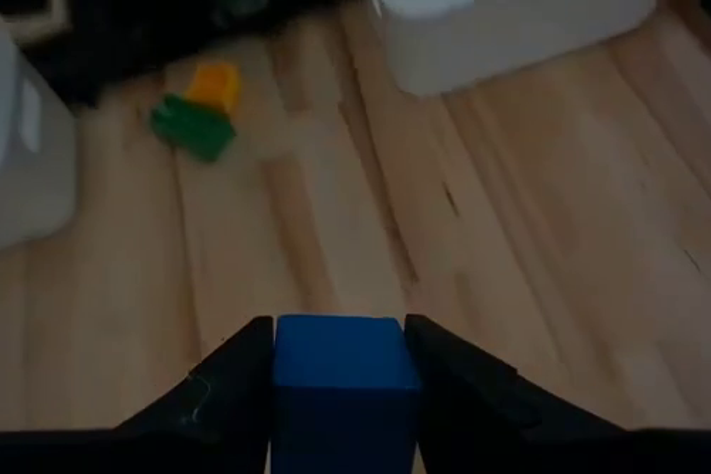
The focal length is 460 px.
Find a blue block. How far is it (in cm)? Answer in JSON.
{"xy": [344, 405], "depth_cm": 8.5}
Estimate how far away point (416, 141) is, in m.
0.322
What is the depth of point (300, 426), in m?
0.086
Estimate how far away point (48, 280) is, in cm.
35.3
